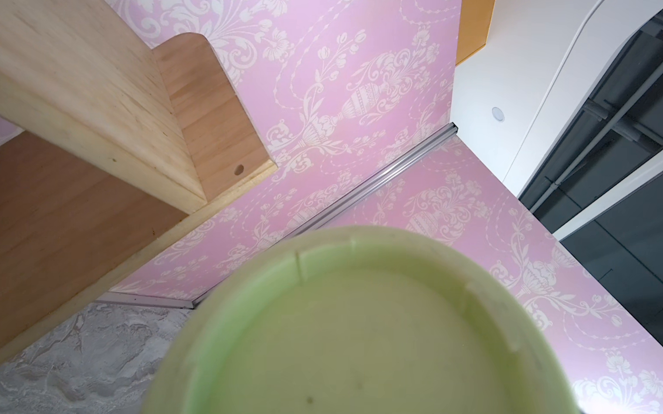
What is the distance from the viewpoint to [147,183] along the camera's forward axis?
0.175 metres

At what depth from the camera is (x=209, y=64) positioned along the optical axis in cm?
27.1

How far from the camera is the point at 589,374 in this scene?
644 mm

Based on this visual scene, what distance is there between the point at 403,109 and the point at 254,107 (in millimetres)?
399

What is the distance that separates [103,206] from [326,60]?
0.406 m

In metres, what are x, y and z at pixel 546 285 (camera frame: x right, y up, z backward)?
(0.557, -0.190, -0.721)

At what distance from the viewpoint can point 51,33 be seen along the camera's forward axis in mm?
157

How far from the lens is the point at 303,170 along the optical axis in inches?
28.77

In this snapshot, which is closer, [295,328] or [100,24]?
[295,328]

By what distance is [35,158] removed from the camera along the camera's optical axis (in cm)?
28.8

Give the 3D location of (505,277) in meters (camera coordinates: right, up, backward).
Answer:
(0.467, -0.175, -0.756)

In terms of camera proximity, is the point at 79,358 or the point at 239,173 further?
the point at 79,358

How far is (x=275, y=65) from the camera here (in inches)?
18.85

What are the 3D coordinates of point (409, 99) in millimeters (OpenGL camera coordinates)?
(202, 261, -720)

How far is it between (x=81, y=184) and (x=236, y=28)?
0.273 m

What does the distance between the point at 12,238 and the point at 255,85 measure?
337mm

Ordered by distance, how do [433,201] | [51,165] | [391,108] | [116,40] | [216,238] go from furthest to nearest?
1. [433,201]
2. [216,238]
3. [391,108]
4. [51,165]
5. [116,40]

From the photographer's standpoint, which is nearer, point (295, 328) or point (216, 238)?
point (295, 328)

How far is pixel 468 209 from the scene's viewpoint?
2.751 feet

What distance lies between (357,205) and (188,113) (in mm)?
724

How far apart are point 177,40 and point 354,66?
1.114ft

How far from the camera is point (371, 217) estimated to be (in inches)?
36.07

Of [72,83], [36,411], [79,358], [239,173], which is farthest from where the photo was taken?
[79,358]
